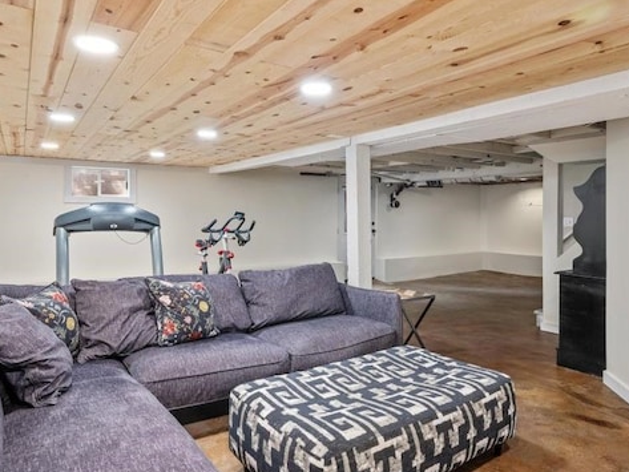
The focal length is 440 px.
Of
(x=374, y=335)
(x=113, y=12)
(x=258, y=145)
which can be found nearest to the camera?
(x=113, y=12)

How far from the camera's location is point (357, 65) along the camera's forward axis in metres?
2.10

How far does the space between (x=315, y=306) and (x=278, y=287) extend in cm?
34

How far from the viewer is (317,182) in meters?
7.99

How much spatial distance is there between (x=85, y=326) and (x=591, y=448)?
2994 mm

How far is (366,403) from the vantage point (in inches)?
80.6

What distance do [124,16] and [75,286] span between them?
1.91 meters

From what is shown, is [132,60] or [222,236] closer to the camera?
[132,60]

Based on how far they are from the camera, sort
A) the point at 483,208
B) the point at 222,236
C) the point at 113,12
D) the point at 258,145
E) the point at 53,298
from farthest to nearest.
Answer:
the point at 483,208
the point at 222,236
the point at 258,145
the point at 53,298
the point at 113,12

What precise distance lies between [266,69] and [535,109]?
1.69 metres

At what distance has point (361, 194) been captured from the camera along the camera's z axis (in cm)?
399

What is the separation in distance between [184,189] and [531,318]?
5.17 meters

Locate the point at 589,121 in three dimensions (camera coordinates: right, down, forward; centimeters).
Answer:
(187, -78, 297)

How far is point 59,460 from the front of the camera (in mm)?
1426

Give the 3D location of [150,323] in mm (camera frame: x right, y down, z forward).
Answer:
(-1052, 561, 2815)

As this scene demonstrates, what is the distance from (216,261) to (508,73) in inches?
220

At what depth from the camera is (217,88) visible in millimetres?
2434

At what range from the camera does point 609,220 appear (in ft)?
11.1

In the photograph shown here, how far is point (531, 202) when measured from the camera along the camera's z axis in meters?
9.66

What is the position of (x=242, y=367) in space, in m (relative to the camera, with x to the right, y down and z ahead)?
(-0.43, 0.78, 2.63)

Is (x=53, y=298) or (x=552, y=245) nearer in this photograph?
(x=53, y=298)

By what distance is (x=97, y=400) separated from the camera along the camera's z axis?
6.26 ft
